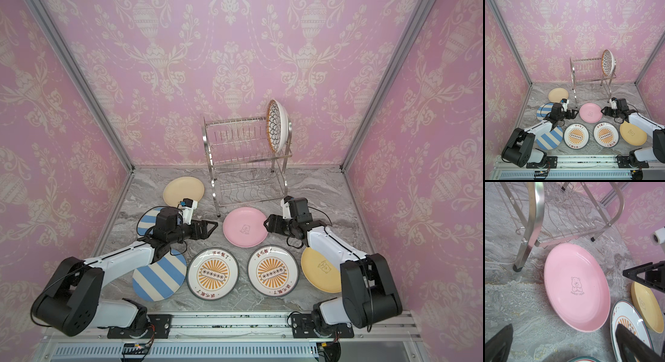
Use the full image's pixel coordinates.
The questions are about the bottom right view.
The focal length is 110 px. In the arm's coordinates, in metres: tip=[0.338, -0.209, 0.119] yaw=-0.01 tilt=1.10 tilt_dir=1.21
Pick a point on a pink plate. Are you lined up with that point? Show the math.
Pink plate: at (576, 288)
Spot straight below the gripper: (525, 333)
Error right in the image ≈ 0.113 m
Error up in the image ≈ 0.096 m
Image right, in the arm's axes = (cos(yaw), sin(yaw)) = (cos(-0.01), sin(-0.01)) = (1.000, -0.010)
Image up, in the arm's axes = (-sin(yaw), cos(yaw)) = (0.010, 1.000)
Move = error right × image right + error up × image up = 0.113 × (1.000, -0.010) + 0.096 × (0.010, 1.000) = (0.114, 0.095) m
Goal = tip + move = (0.338, -0.209) + (0.114, 0.095) = (0.452, -0.114) m
Distance to move = √(0.114² + 0.095²) = 0.148 m
Lined up (within 0.02 m)? 0.148 ≥ 0.02, so no
